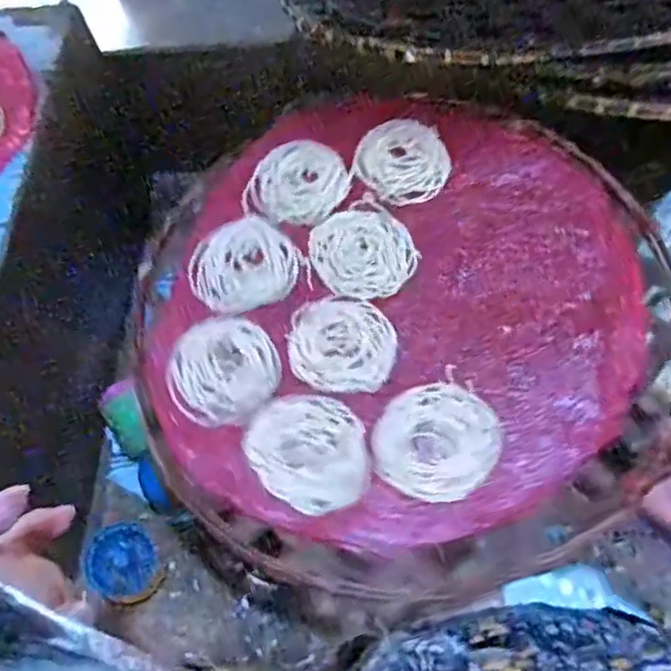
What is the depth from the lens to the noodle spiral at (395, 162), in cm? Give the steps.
Edges: (351, 166), (452, 165)
Physical span across the view ≈ 8.1 cm
Apparent span = √((452 − 351)² + (166 − 165)²) = 101 px
Focal length ≈ 660 px
Depth = focal length × physical span / apparent span = 660 × 8.1 / 101 = 52.9 cm
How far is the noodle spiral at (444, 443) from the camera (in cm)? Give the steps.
Edges: (370, 442), (503, 442)
Physical span across the view ≈ 8.6 cm
Apparent span = 503 − 370 = 133 px
Depth = focal length × physical span / apparent span = 660 × 8.6 / 133 = 42.7 cm
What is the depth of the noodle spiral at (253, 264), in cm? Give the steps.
Edges: (189, 264), (304, 264)
Physical span across the view ≈ 8.8 cm
Apparent span = 304 − 189 = 115 px
Depth = focal length × physical span / apparent span = 660 × 8.8 / 115 = 50.5 cm
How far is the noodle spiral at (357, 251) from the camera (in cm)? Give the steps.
Edges: (308, 251), (419, 251)
Physical span across the view ≈ 8.3 cm
Apparent span = 419 − 308 = 111 px
Depth = focal length × physical span / apparent span = 660 × 8.3 / 111 = 49.4 cm
